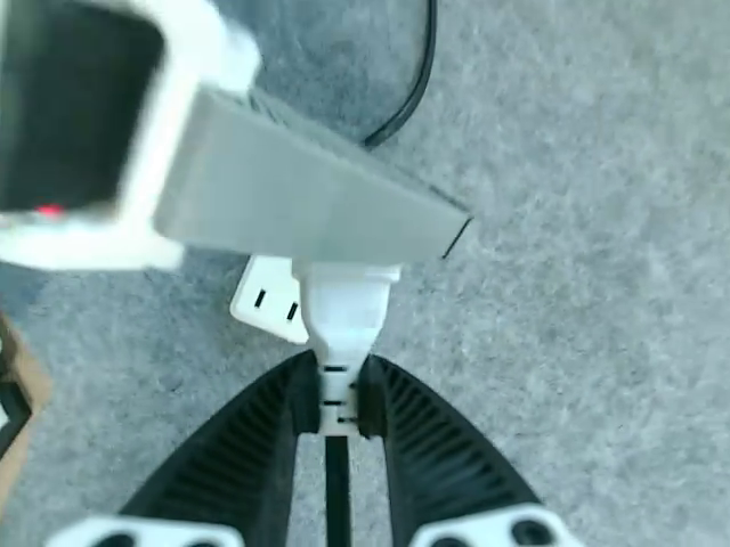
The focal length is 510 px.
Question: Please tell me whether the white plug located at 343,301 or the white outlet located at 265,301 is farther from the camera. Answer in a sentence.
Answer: Of the two, the white plug located at 343,301 and the white outlet located at 265,301, the farther is the white outlet.

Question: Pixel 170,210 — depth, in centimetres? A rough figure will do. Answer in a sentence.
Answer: From the viewpoint of this photo, pixel 170,210 is 9 cm away.

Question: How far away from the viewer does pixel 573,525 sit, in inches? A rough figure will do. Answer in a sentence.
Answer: The estimated depth of pixel 573,525 from the camera is 8 in.

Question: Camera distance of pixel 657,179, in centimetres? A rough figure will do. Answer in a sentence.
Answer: Measured from the camera, pixel 657,179 is 23 cm away.

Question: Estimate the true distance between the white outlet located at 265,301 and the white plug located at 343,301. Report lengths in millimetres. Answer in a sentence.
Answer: Taking depth into account, the white outlet located at 265,301 and the white plug located at 343,301 are 70 mm apart.

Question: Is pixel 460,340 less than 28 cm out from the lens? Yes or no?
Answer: yes

